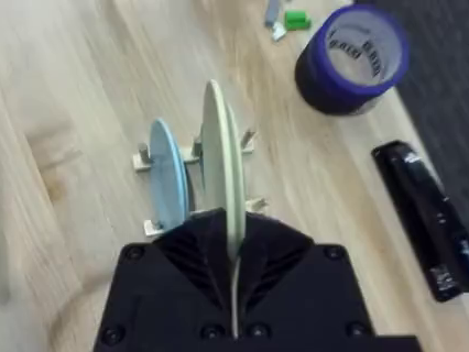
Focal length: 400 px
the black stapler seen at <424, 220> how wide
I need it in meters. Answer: 0.057 meters
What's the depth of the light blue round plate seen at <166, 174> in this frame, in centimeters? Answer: 34.8 centimeters
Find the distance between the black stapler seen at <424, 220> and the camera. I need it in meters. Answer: 0.427 meters
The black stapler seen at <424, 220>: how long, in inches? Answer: 6.6 inches
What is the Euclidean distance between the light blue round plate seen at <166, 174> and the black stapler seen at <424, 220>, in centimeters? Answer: 27.6 centimeters
